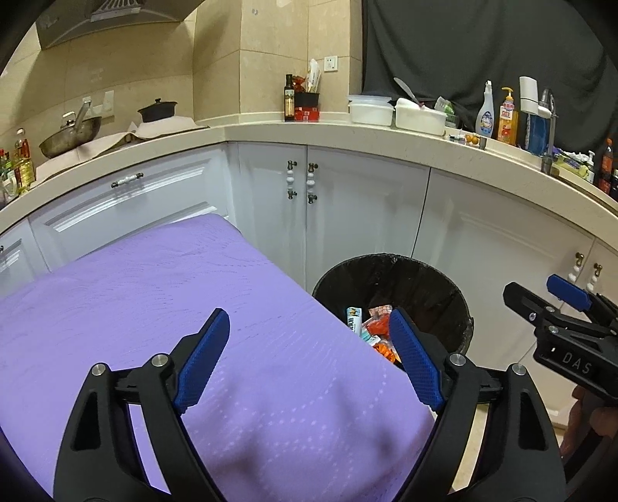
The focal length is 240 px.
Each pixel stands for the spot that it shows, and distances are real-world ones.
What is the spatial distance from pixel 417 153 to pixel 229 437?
1.718 ft

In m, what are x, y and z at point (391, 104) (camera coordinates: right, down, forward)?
(0.311, -0.565, 0.768)

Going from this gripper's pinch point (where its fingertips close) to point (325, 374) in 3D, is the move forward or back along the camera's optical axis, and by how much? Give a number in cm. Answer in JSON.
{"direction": "forward", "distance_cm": 5.7}

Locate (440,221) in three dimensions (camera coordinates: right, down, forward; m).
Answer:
(0.290, -0.065, 0.476)

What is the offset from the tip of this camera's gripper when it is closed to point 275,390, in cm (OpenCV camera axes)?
(-2.9, 8.2, 4.3)

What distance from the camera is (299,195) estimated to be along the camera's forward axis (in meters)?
0.714

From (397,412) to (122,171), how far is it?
86.6cm

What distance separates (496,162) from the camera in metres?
0.318

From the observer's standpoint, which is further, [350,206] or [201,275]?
[350,206]

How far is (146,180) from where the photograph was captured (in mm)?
638

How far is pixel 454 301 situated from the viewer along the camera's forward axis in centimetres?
37.4

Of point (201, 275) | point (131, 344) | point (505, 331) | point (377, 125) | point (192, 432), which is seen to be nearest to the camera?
point (192, 432)

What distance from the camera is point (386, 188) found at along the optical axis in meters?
0.532

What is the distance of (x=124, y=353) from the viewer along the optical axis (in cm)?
18.0

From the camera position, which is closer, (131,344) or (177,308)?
(131,344)

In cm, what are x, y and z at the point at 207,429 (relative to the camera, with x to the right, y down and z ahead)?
(-8.2, 14.1, 13.4)

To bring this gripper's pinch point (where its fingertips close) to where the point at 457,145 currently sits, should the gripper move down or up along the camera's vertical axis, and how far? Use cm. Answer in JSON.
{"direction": "up", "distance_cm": 23.2}

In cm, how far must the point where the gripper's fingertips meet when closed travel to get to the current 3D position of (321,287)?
28.0

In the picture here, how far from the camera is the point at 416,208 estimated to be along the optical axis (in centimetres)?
50.4

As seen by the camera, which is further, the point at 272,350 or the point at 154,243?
the point at 154,243

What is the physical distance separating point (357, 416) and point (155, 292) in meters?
0.276

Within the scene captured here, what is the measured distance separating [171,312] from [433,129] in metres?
0.771

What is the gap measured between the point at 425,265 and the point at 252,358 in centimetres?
37.9

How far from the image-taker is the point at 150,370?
61 mm

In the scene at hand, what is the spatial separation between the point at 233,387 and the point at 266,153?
707 millimetres

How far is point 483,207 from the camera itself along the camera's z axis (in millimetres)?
392

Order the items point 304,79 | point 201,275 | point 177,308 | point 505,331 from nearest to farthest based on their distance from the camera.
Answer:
point 177,308, point 201,275, point 505,331, point 304,79
